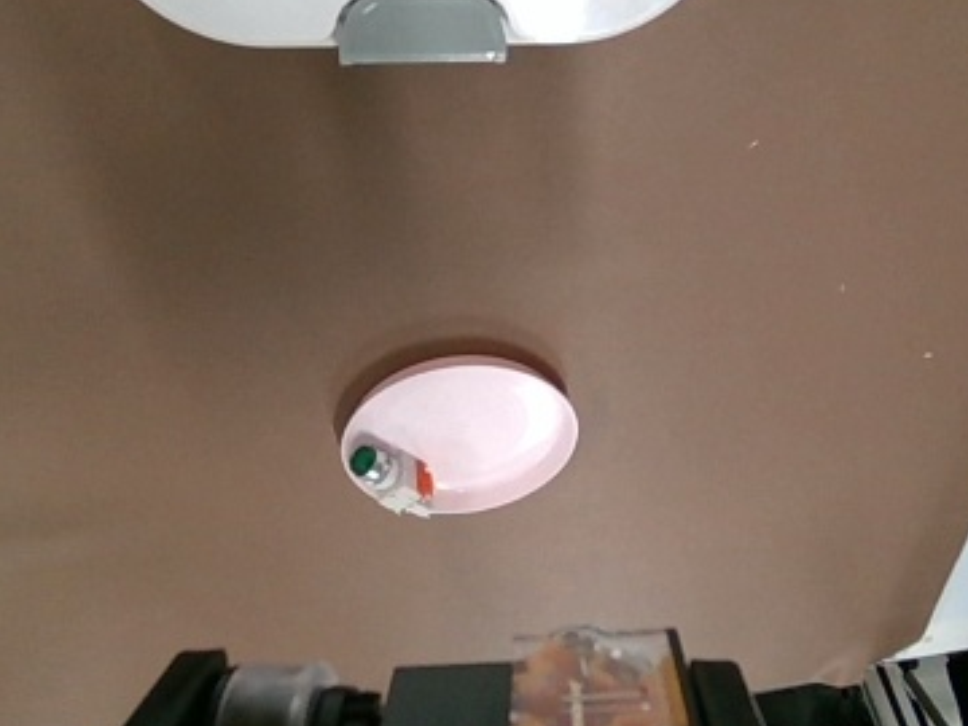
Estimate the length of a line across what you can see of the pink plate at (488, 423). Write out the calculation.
Actual size ≈ 17.7 cm
Opposite edges: (345, 435), (576, 435)
Size in pixels = 576 − 345 = 231 px
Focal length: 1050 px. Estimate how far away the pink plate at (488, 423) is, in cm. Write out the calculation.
Depth = focal length × actual size / size in pixels = 1050 × 17.7 / 231 = 80.5 cm
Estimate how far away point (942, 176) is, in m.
0.69
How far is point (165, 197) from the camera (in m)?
0.61
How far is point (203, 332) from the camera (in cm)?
69.7
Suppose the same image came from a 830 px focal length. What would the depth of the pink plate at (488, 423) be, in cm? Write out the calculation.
Depth = focal length × actual size / size in pixels = 830 × 17.7 / 231 = 63.6 cm
